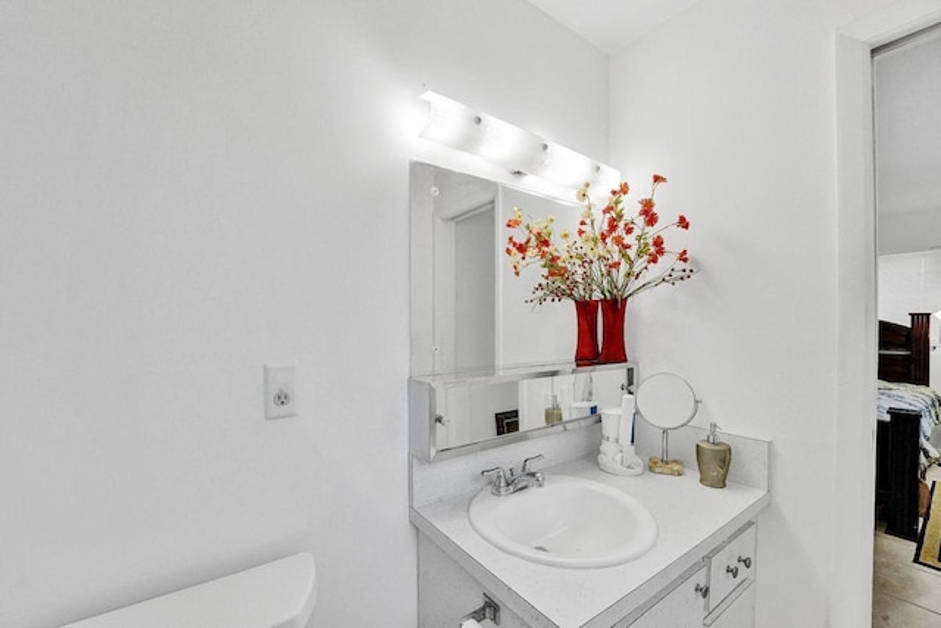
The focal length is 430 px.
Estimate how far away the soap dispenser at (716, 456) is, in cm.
132.9
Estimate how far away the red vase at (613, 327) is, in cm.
157.7
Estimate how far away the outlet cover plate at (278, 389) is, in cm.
99.4
